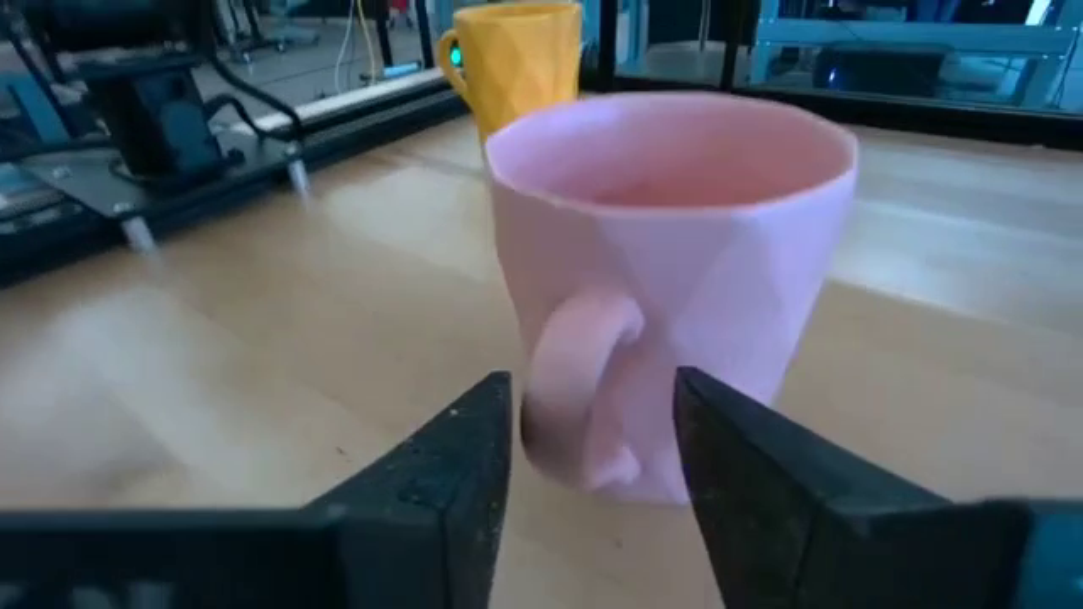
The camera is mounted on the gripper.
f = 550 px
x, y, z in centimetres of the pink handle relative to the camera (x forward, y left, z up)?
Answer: (9.9, -1.0, -0.3)
